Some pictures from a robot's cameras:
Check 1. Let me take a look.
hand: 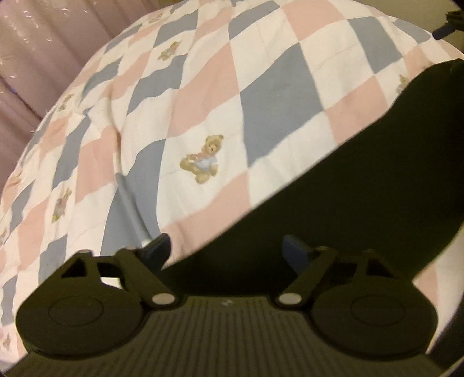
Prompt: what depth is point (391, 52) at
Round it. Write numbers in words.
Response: twenty-eight centimetres

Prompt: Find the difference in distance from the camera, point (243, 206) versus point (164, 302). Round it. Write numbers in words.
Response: eighteen centimetres

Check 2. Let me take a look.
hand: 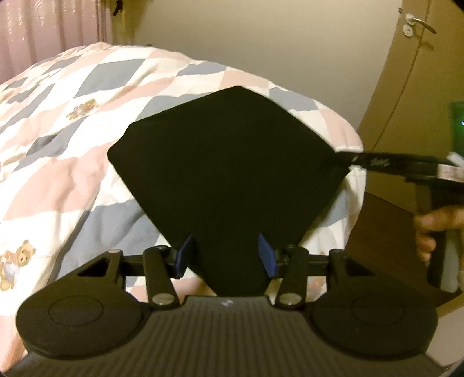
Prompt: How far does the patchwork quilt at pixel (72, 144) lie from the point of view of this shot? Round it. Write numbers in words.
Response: thirty centimetres

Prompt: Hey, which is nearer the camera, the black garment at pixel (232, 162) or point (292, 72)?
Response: the black garment at pixel (232, 162)

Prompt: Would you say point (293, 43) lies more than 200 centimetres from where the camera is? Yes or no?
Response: no

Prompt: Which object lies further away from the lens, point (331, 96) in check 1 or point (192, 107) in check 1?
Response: point (192, 107) in check 1

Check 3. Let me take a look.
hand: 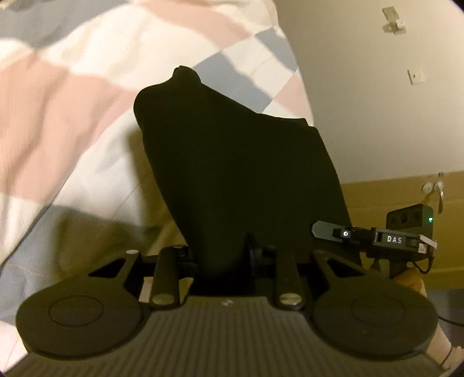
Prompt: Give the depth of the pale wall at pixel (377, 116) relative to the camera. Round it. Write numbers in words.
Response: one hundred two centimetres

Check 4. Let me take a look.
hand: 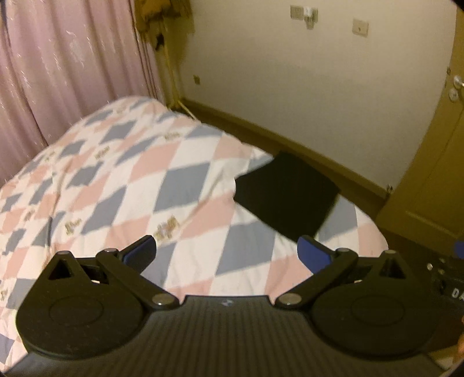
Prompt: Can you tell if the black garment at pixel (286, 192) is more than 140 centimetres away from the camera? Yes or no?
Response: no

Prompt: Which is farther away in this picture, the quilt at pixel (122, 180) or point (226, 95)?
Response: point (226, 95)

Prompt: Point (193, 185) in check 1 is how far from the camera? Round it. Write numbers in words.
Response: twenty-seven centimetres

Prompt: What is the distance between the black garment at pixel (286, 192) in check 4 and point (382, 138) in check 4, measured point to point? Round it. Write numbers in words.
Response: one hundred five centimetres

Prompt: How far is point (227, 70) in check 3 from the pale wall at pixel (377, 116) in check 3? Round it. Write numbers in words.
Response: one hundred nineteen centimetres

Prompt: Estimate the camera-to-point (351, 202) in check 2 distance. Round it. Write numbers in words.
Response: twenty-eight centimetres

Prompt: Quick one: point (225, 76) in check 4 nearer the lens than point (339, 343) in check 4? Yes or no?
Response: no

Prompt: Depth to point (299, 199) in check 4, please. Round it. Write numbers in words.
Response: fifty-nine centimetres

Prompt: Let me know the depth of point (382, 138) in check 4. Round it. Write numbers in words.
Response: one hundred fourteen centimetres

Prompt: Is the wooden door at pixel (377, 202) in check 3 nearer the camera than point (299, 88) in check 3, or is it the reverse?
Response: point (299, 88) in check 3

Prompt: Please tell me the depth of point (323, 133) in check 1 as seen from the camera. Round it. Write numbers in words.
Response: twenty-five centimetres

